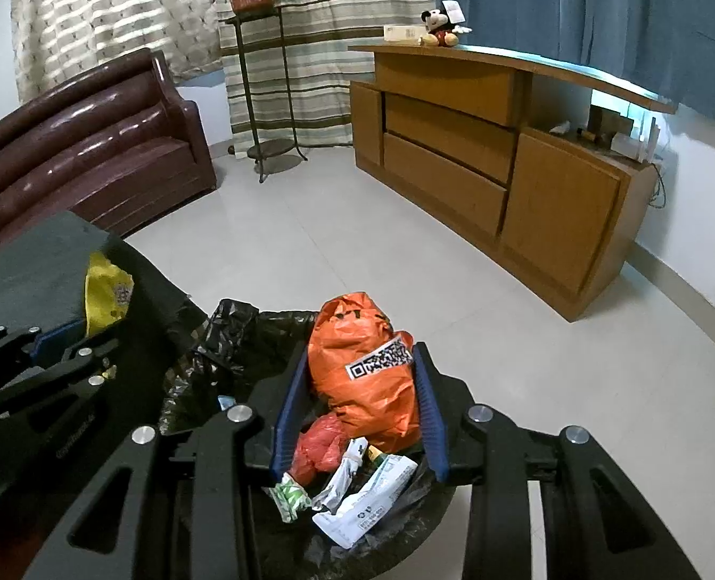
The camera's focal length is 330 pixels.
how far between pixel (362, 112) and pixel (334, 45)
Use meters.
I'd say 0.581 meters.
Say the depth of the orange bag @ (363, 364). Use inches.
4.0 inches from the camera.
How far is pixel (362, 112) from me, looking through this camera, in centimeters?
Estimated at 134.6 centimeters.
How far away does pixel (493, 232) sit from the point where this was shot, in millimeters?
The depth is 986 millimeters.
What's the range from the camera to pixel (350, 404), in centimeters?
10.1 centimeters from the camera.
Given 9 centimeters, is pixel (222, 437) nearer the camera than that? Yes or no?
yes
